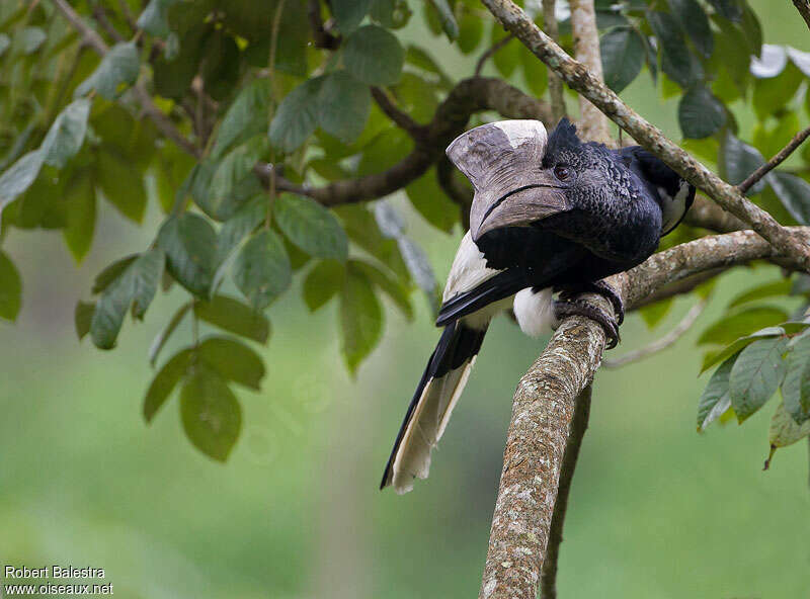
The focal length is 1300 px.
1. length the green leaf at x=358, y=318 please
It's about 0.11 m long.
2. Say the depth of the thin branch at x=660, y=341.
That's 1.59 m.
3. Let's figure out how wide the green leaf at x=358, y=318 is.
Just about 0.05 m.
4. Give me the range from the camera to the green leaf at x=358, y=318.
Maybe 1.43 m.
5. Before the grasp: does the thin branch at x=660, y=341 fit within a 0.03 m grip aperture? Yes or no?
yes
